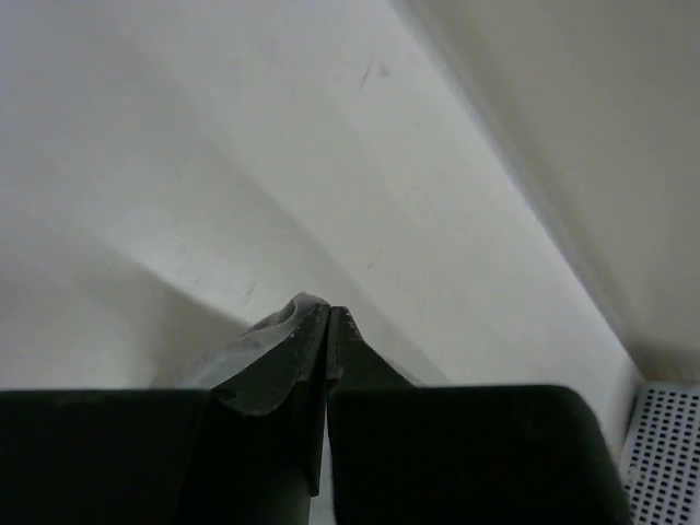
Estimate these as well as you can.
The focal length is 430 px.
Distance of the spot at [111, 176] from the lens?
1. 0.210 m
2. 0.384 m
1
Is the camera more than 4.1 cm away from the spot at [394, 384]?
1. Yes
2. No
1
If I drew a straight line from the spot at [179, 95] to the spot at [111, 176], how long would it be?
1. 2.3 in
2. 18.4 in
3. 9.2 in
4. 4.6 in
1
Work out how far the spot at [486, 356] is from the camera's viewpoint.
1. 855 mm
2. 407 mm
2
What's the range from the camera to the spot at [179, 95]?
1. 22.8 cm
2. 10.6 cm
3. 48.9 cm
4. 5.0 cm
1
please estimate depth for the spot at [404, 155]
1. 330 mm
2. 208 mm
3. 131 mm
1
